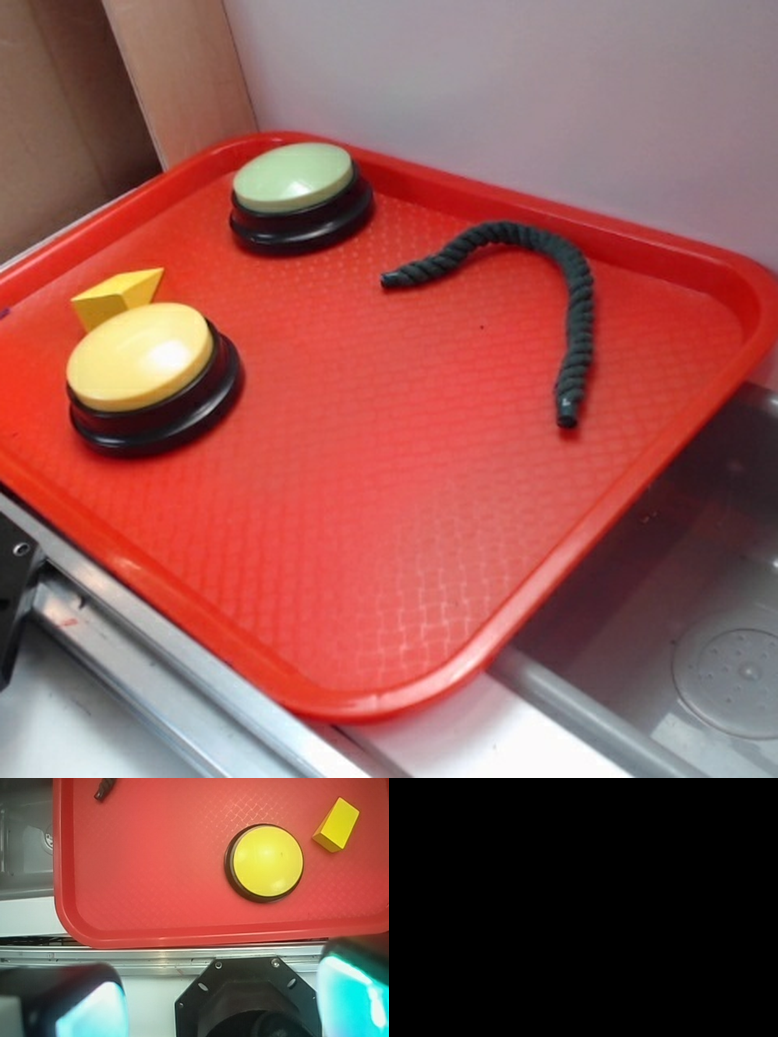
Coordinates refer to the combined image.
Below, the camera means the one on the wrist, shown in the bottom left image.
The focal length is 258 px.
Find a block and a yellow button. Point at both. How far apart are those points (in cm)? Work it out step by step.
Block: pixel (337, 825), depth ≈ 27.7 cm
Yellow button: pixel (267, 861), depth ≈ 26.2 cm
Difference across the image ≈ 9.0 cm
Depth difference = 27.7 - 26.2 = 1.5 cm
Straight-line distance = sqrt(difference across the image^2 + depth difference^2) = sqrt(9.0^2 + 1.5^2) = 9.1 cm
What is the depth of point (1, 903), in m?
0.283
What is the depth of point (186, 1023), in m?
0.261
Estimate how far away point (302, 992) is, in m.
0.263
